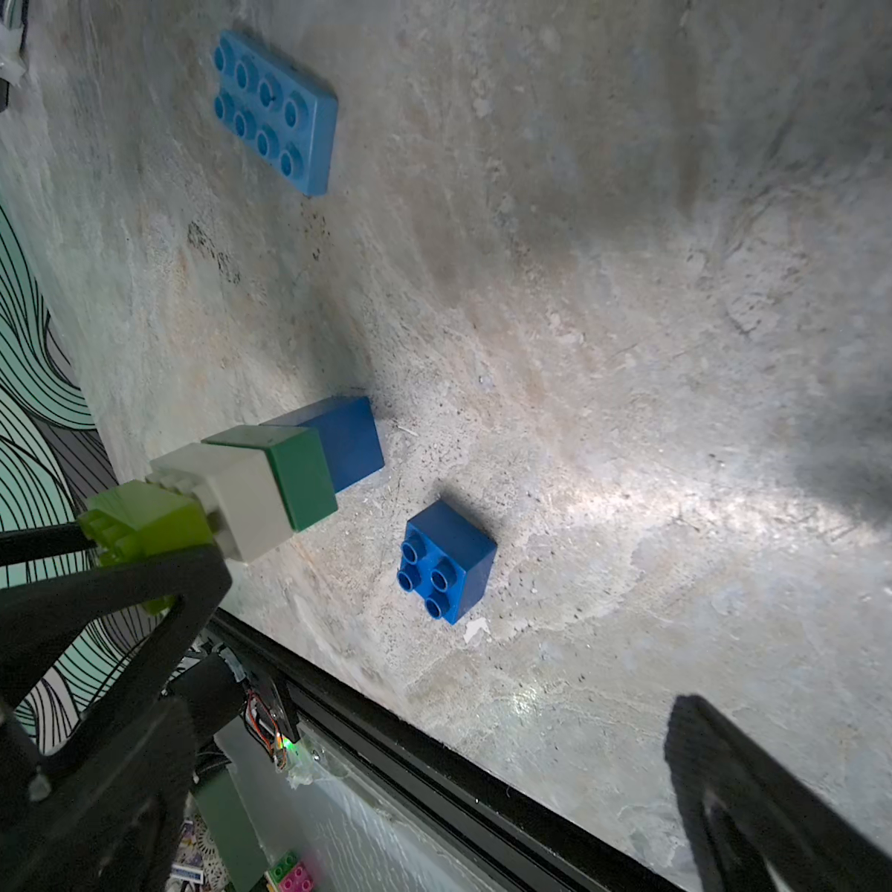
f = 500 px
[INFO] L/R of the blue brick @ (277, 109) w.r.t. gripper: left
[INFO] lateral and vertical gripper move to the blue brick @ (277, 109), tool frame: left 56mm, up 107mm
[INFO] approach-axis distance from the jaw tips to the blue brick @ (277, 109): 155mm
